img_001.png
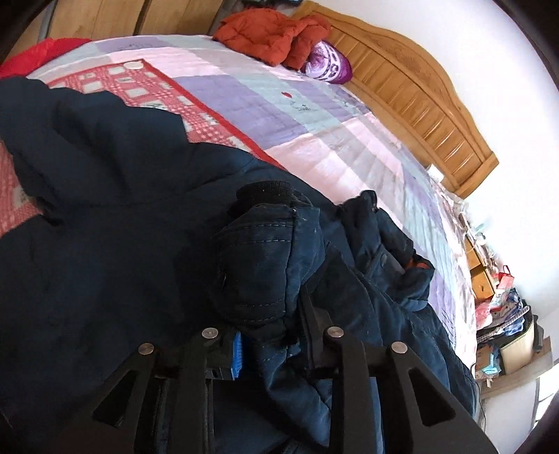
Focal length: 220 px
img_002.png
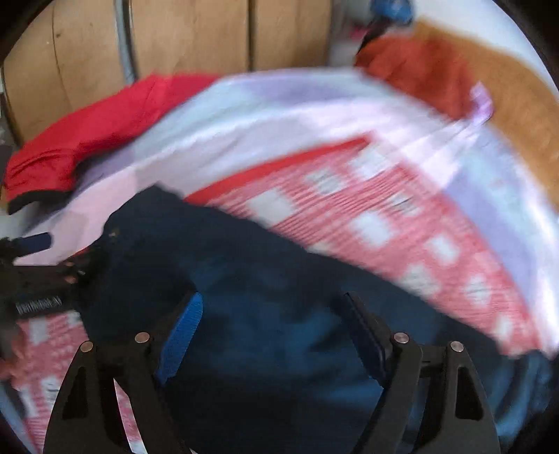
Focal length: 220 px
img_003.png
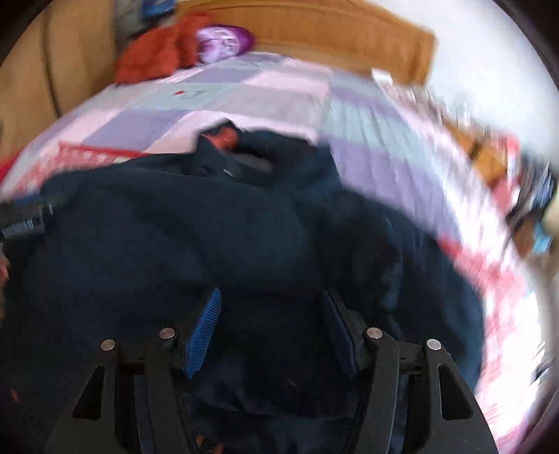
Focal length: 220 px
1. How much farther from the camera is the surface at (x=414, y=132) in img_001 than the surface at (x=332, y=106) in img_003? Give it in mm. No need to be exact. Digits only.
657
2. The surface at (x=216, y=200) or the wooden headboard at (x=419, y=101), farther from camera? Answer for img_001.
wooden headboard at (x=419, y=101)
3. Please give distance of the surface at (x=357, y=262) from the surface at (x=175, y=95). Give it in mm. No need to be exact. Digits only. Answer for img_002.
475
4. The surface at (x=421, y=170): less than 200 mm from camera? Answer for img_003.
No.
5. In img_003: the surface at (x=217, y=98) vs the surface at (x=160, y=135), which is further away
surface at (x=217, y=98)
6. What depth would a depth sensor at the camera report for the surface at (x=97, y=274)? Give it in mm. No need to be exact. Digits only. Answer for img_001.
111
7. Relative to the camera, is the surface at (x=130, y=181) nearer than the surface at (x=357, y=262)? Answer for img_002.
No.
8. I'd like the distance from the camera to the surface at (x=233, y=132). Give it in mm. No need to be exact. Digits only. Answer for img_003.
306
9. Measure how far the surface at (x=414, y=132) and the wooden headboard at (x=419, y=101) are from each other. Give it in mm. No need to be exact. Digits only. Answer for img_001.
254
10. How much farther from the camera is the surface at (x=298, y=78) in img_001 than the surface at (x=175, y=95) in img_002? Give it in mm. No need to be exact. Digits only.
484
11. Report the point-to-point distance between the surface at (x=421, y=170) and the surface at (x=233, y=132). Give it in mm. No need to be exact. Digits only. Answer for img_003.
419
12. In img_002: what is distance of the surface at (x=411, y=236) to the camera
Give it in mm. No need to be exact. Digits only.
211
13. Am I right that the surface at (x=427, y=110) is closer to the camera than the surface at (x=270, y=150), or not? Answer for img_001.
No.
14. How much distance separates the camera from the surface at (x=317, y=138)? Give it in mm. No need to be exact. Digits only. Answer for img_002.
311
